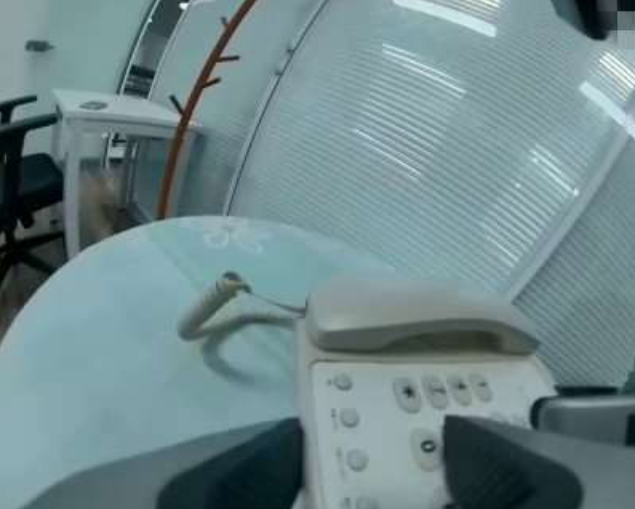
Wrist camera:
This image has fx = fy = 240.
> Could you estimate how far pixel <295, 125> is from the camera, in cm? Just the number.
88.7
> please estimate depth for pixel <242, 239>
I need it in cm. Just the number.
41.1
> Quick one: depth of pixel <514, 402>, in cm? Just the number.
8.5
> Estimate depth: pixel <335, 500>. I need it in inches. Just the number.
2.4
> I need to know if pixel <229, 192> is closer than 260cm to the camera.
yep
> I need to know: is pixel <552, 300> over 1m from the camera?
nope
